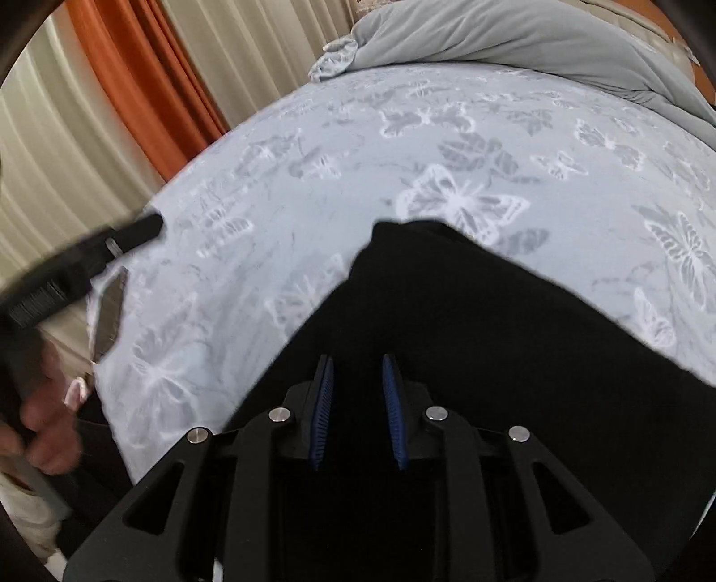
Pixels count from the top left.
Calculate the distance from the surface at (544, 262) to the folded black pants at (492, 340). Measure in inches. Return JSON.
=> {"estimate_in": 3.4}
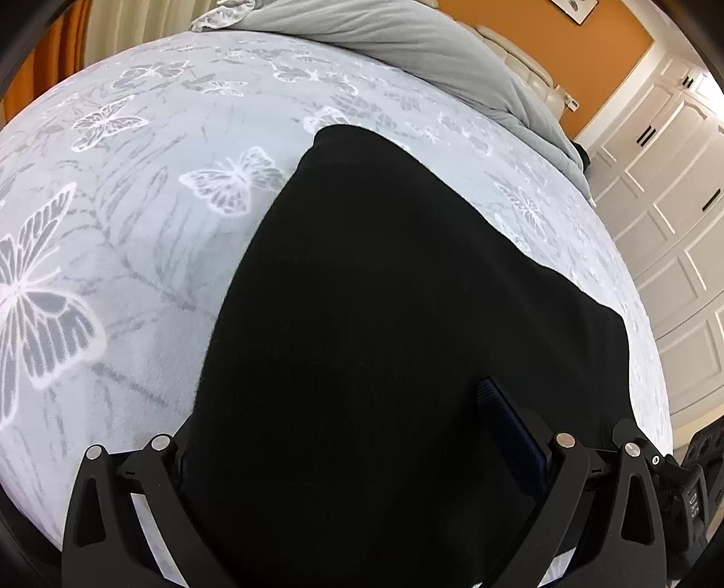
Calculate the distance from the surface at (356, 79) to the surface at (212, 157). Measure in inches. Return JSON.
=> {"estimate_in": 15.2}
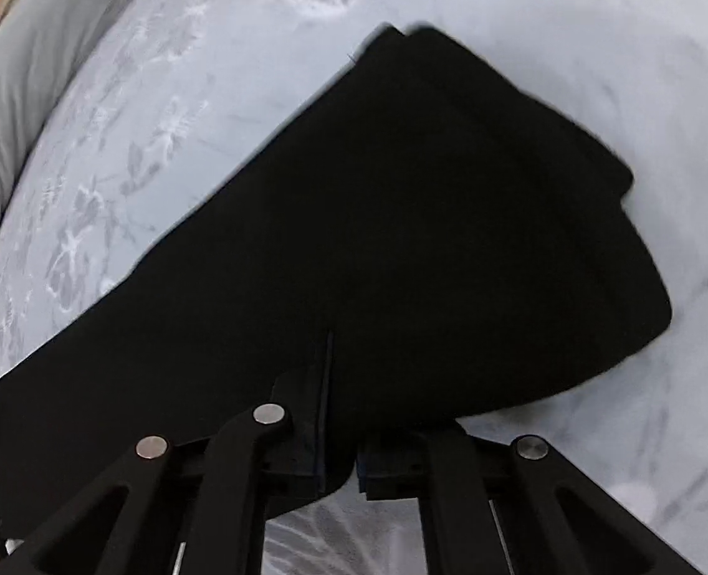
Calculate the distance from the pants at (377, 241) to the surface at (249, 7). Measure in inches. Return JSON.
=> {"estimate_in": 9.0}
